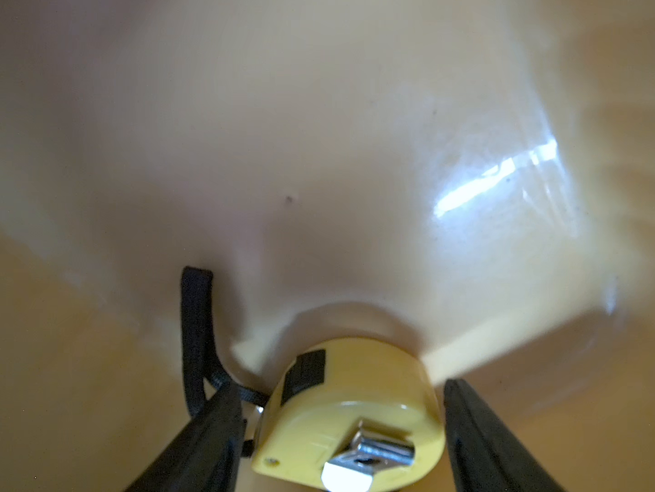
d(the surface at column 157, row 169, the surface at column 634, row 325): 14.8 centimeters
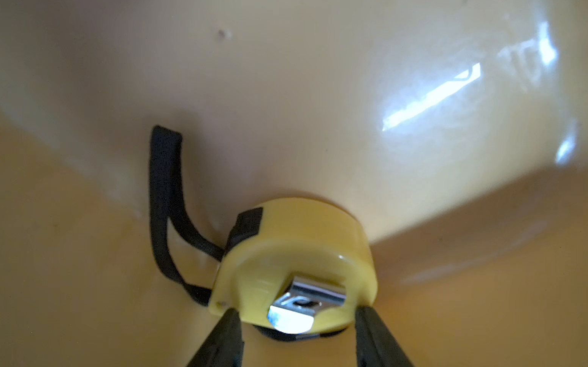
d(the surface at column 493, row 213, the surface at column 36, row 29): 14.8 centimeters
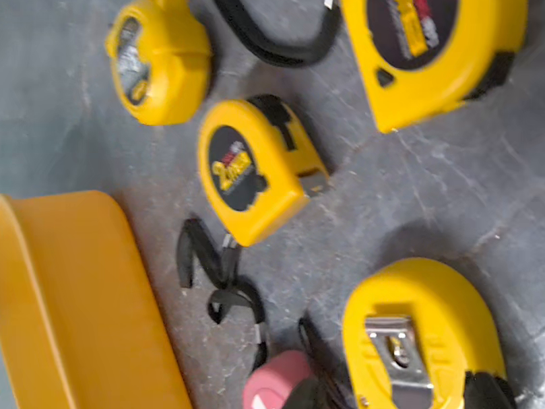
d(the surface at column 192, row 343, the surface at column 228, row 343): 4.5 centimeters
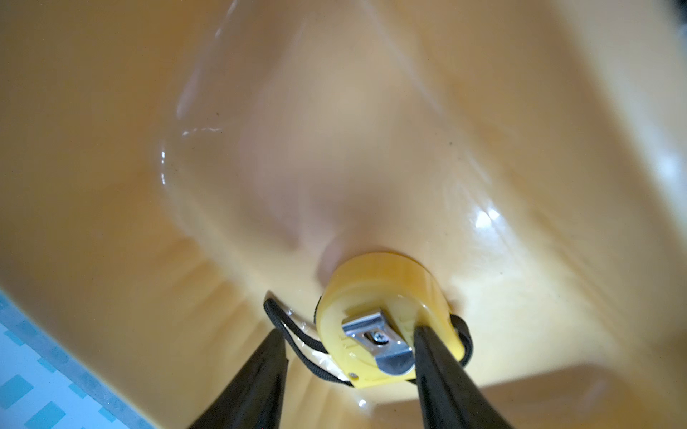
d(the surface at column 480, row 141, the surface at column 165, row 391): 15.2 centimeters
